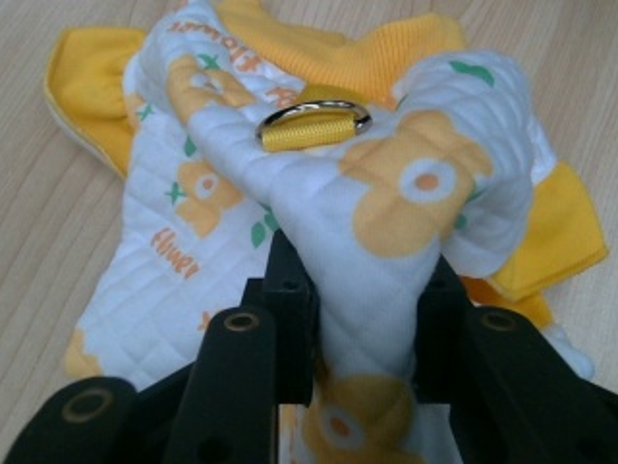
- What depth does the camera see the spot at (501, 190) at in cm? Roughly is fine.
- Its depth is about 9 cm.
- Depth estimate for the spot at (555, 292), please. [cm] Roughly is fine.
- Its depth is about 16 cm.
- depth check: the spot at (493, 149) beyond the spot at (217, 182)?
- Nope
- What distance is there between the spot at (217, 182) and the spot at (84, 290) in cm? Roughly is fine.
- roughly 8 cm
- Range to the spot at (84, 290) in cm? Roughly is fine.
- It's 16 cm away.
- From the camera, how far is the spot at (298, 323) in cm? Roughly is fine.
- Somewhere near 8 cm.
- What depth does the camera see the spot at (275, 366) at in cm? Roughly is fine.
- 6 cm.
